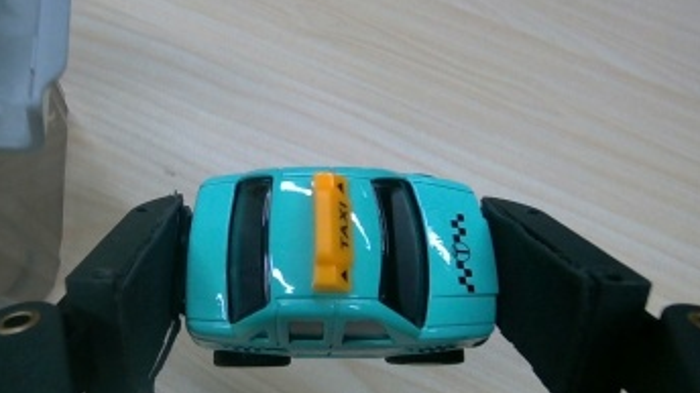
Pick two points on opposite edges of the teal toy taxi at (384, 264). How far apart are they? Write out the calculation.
Real size ≈ 5.8 cm
Edge pixels: (189, 268), (494, 262)
Size in the image = √((494 − 189)² + (268 − 262)²) = 305 px
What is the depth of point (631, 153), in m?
0.231
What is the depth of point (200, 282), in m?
0.081
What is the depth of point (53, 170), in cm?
20.1
